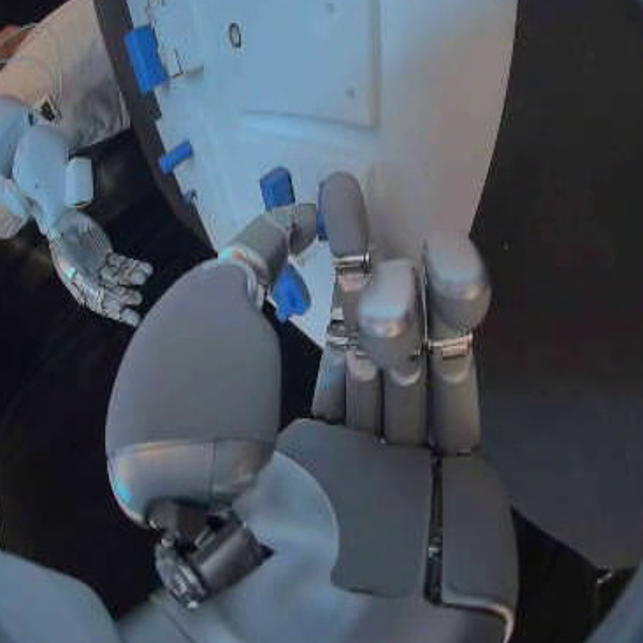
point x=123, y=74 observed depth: 26.0 centimetres
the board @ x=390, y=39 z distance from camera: 6.0 centimetres
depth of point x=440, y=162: 8.2 centimetres
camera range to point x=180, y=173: 26.5 centimetres
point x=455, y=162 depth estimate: 7.8 centimetres
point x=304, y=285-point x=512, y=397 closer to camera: Point x=512, y=397
